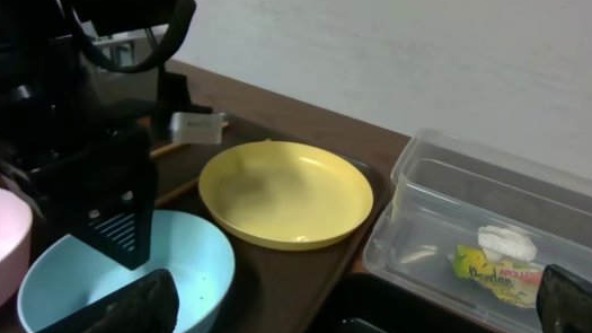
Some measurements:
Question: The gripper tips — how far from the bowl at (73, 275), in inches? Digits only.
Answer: 9.5

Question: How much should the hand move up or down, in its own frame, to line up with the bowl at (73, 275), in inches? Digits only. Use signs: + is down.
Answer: 3.8

